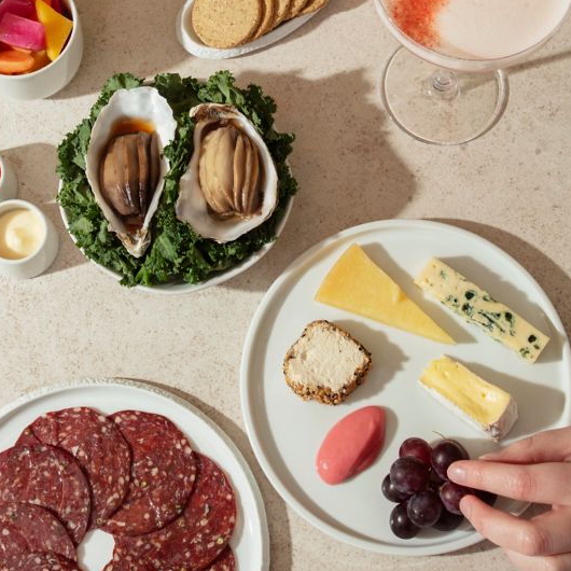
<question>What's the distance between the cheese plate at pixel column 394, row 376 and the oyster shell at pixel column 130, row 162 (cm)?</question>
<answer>20 cm</answer>
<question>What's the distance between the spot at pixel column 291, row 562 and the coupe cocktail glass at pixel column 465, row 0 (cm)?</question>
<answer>34 cm</answer>
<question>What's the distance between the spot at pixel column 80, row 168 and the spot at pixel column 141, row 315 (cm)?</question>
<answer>10 cm</answer>
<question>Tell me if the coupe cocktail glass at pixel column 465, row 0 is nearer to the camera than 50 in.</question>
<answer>yes</answer>
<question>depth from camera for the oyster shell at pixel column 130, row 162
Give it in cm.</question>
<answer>87 cm</answer>
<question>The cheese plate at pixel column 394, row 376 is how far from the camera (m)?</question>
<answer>0.89 m</answer>
